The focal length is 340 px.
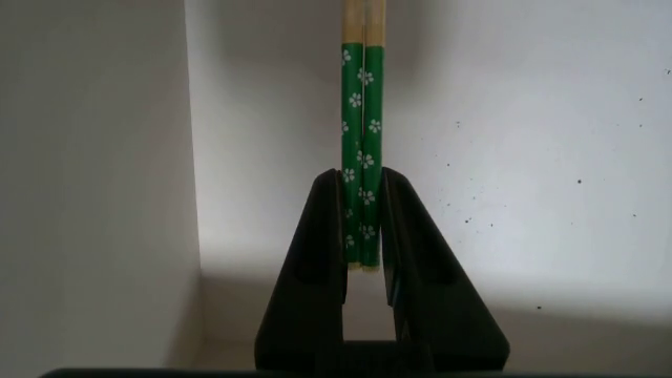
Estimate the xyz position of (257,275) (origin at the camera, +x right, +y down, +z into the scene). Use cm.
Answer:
(-4.9, 5.6, 21.8)

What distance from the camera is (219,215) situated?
20.1 centimetres

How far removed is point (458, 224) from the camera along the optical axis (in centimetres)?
20.1

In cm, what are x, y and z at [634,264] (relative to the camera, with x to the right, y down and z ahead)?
(18.3, 4.6, 20.8)

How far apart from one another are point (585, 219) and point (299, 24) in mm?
192

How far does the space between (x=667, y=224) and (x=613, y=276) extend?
1.64 inches

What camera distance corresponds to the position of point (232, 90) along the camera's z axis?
0.17 meters

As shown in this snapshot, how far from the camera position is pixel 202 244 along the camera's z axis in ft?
0.68

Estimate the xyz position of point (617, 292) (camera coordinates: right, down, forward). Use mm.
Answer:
(180, 66, 216)

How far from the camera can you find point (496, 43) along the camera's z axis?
165mm

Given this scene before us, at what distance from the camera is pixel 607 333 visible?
0.755 feet

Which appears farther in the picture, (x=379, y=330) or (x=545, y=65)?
(x=379, y=330)

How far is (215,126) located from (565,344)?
26.8 centimetres

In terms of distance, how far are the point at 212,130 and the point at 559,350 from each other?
0.883 ft

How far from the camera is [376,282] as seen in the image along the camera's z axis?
0.21 metres

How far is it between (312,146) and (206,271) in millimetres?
107

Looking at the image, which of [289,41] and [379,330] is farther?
[379,330]

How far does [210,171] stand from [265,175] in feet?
0.10

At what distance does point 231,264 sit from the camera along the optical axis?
0.703 feet

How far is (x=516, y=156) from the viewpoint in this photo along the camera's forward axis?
185 millimetres
